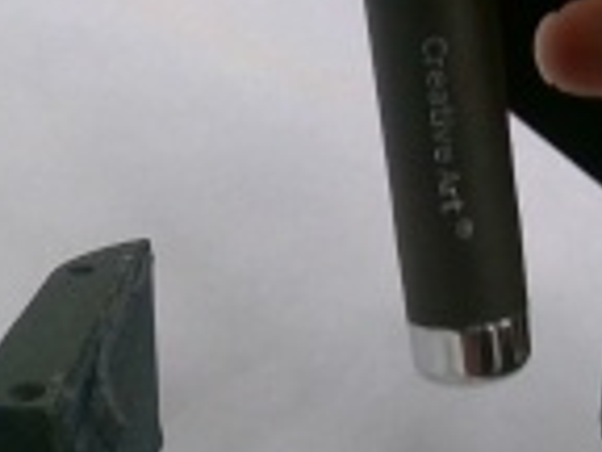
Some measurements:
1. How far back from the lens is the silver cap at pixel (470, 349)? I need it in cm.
Maybe 13.3 centimeters.
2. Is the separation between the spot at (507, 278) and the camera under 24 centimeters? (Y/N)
Y
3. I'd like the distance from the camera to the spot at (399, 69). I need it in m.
It's 0.132 meters away.
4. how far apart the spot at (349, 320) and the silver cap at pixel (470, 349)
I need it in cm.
~11.4 centimeters
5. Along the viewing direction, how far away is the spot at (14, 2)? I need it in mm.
About 282 millimeters.
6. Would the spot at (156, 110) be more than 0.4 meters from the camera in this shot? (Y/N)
N
